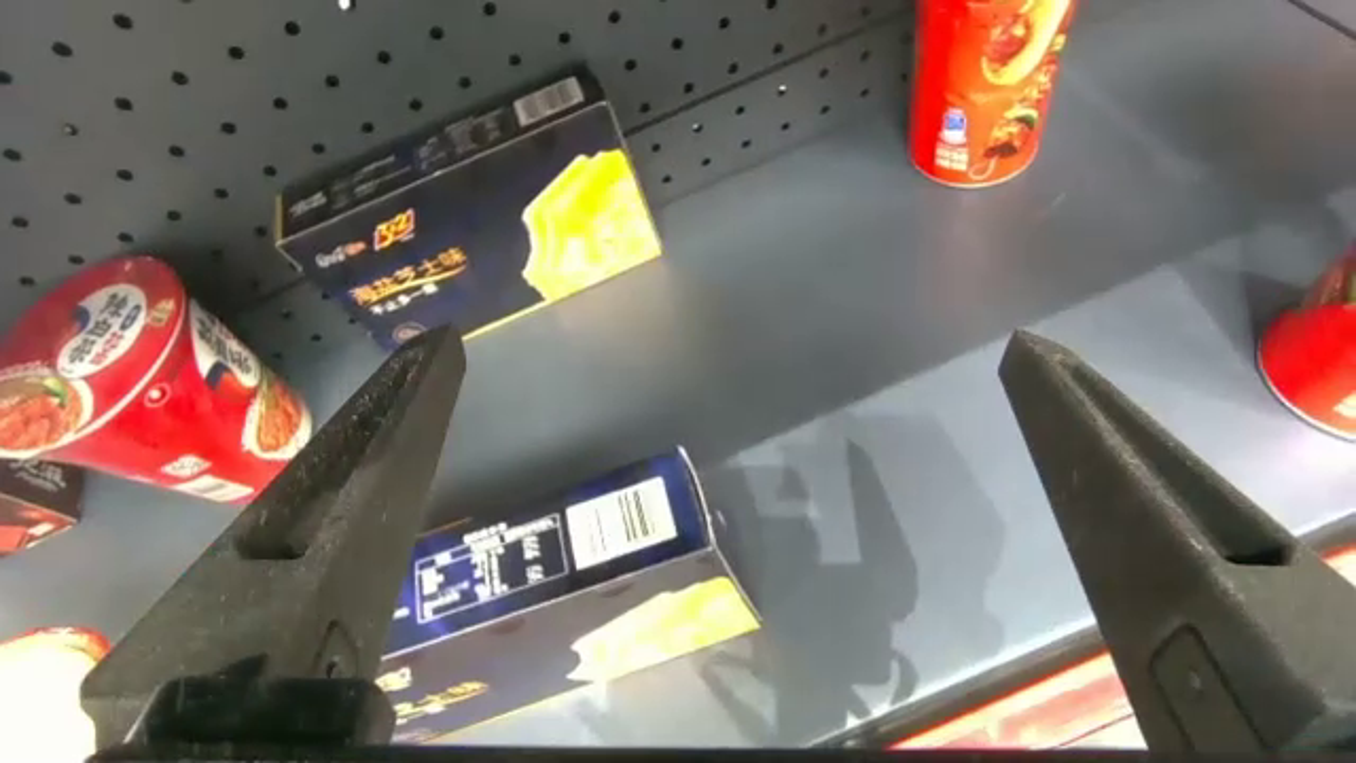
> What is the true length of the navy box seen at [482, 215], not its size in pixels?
157mm
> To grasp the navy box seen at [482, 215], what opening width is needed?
105mm
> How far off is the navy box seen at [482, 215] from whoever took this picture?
326mm
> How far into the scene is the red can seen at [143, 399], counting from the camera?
277mm
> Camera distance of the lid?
280mm
